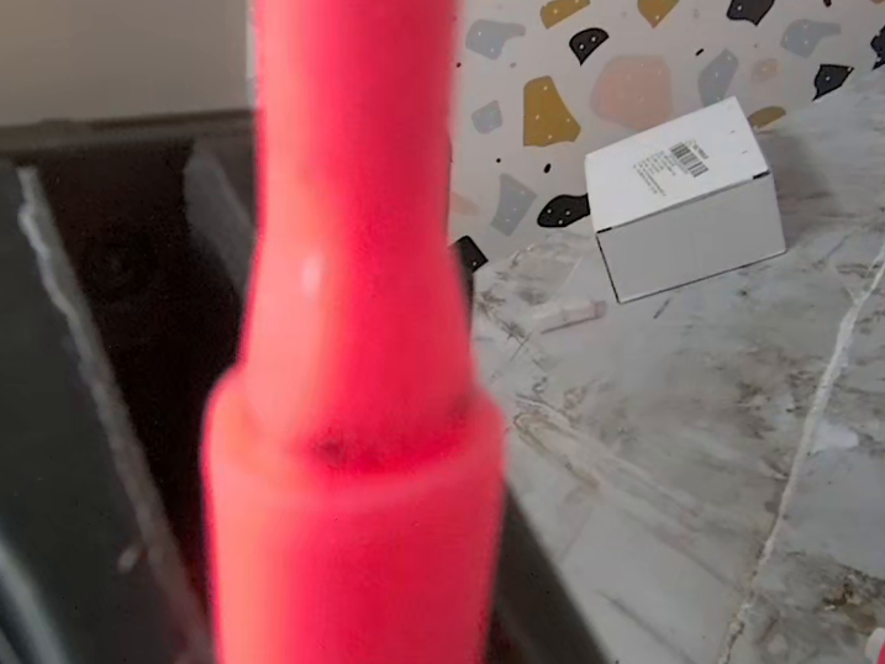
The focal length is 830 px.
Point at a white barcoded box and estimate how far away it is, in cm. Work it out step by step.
Position in the image: (680, 188)
Edge pixels: (656, 126), (706, 275)
Size in pixels = √((706 - 656)² + (275 - 126)²) = 157 px
True size ≈ 9.5 cm
Distance from the camera = focal length · true size / size in pixels = 830 · 9.5 / 157 = 50.2 cm
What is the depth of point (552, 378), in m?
0.48
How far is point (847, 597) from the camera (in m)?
0.32
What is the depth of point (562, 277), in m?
0.54
